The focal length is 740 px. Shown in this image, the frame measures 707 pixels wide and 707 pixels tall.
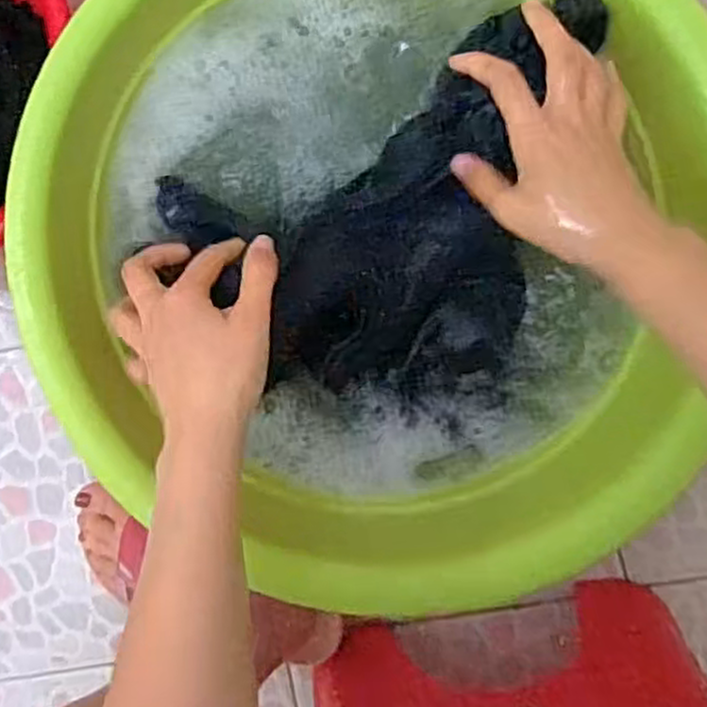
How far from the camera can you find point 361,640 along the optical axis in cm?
70.1

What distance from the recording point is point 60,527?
2.309 ft

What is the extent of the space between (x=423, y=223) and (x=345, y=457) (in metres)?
0.184

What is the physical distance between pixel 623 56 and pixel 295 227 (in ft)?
0.834

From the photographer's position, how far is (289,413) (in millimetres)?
587

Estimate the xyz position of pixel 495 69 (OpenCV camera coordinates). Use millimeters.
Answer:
(85, -173, 445)

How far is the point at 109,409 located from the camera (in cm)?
53.3

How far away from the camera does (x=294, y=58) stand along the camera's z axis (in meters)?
0.533

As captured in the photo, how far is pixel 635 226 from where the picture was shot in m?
0.423

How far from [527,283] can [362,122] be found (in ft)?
0.552

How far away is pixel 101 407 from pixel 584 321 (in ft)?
1.147

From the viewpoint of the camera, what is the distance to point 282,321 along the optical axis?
0.579 metres

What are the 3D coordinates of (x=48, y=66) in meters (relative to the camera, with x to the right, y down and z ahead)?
(-0.209, -0.197, 0.460)

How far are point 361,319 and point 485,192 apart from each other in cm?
15.6

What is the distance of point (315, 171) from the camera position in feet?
1.823

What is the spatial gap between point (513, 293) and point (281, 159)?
0.196 m

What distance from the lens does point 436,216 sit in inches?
22.28

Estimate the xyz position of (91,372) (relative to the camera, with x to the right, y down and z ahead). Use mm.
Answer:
(-189, 12, 526)
